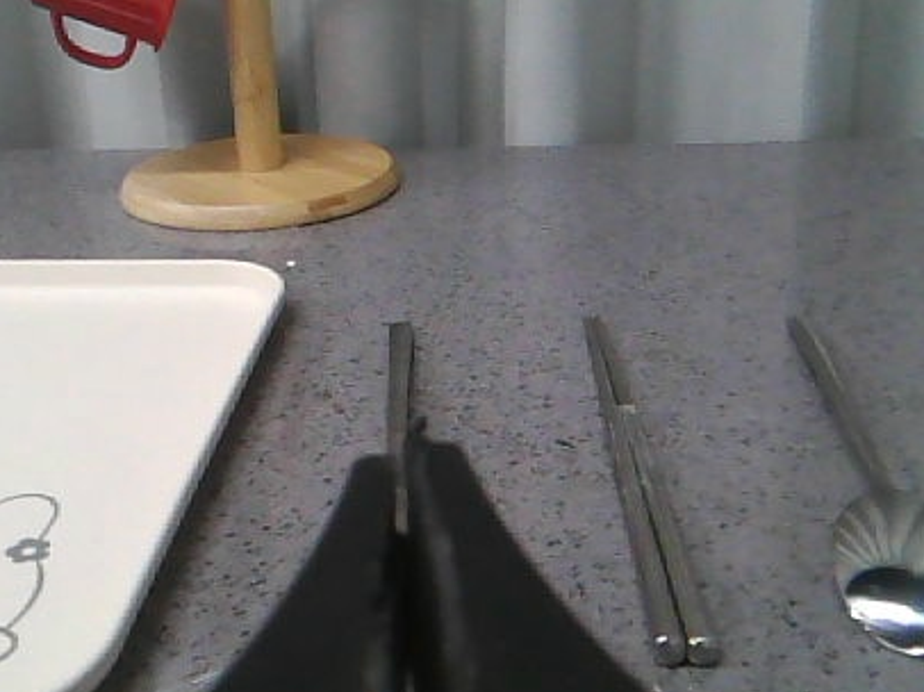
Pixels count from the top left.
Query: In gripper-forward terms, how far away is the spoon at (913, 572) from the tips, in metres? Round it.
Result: 0.13
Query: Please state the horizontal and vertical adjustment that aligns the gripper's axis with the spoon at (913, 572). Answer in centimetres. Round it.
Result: right: 13, down: 11
